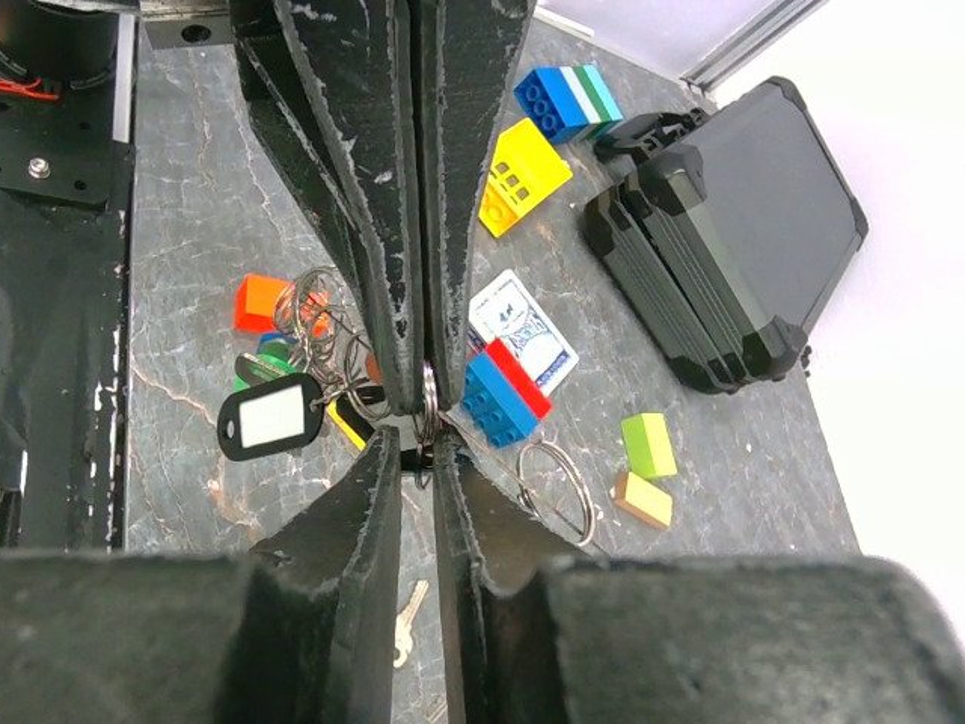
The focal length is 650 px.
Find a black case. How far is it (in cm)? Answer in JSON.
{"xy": [736, 199], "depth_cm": 54.8}
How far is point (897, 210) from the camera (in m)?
0.694
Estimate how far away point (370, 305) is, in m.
0.131
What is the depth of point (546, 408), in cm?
45.3
